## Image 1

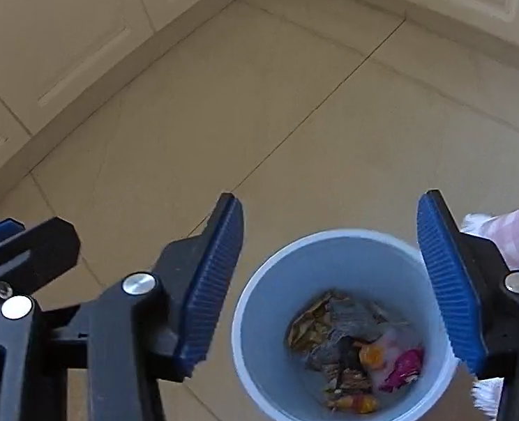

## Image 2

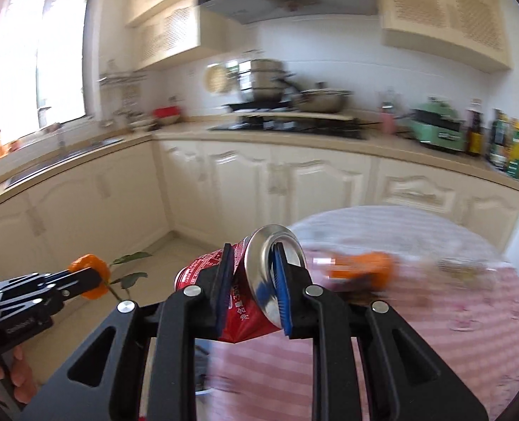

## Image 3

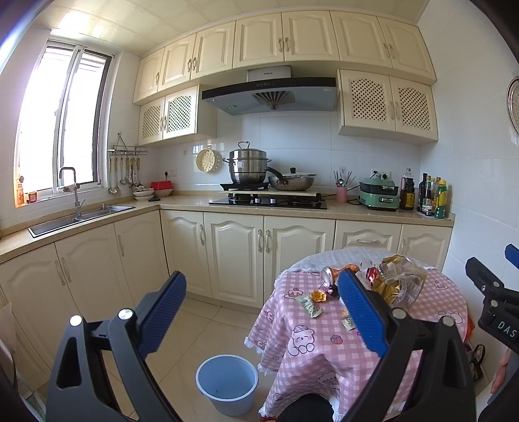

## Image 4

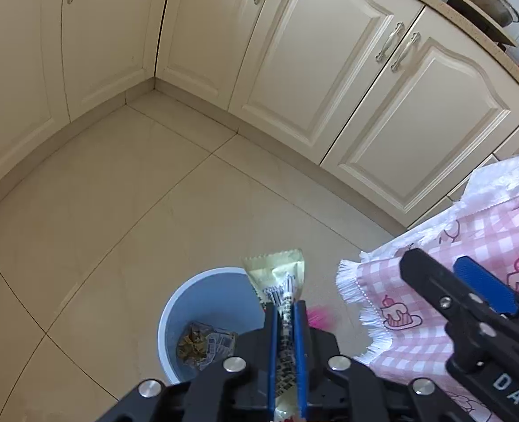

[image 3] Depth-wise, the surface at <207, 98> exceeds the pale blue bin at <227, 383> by 0.488m.
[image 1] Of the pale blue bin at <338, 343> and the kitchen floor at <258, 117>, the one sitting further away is the kitchen floor.
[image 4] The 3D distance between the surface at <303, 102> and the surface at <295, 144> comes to 0.170m.
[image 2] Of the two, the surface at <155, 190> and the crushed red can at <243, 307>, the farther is the surface at <155, 190>.
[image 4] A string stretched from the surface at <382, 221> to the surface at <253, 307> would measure 0.688m.
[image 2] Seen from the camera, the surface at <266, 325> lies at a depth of 0.107m.
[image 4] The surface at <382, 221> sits 0.982m from the camera.
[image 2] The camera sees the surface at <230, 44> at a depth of 1.262m.
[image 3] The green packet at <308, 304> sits 0.421m from the camera.
